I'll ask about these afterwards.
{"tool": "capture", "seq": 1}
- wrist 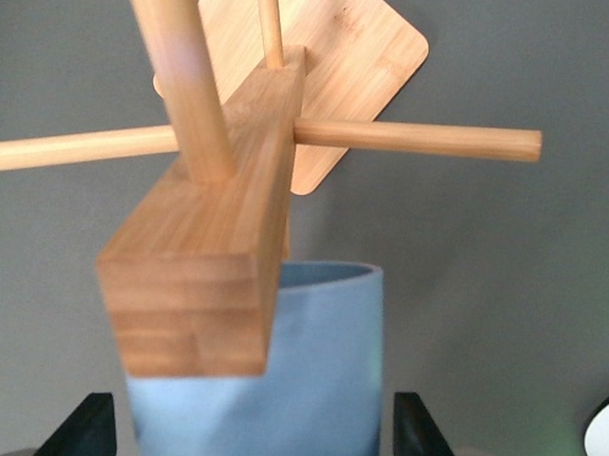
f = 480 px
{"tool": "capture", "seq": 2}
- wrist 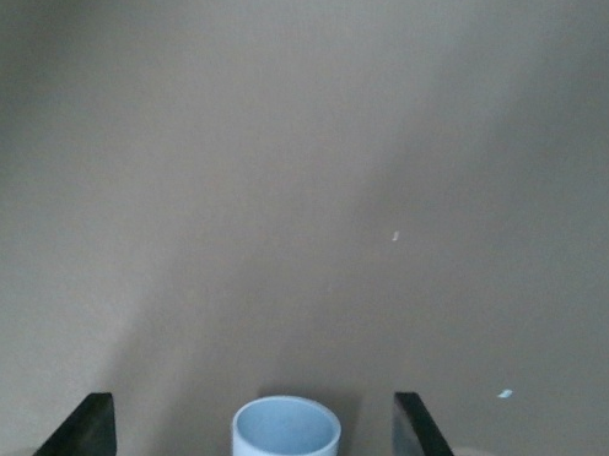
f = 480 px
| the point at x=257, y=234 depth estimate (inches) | 14.7 |
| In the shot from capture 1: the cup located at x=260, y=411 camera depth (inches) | 4.2 |
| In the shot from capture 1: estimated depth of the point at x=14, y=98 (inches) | 15.7 |
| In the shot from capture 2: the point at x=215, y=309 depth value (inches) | 14.9 |
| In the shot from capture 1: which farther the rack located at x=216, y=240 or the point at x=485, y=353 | point at x=485, y=353 |
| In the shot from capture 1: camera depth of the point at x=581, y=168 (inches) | 16.2 |
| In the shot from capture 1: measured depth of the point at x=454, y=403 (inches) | 20.8 |
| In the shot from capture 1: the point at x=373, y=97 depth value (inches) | 15.1 |
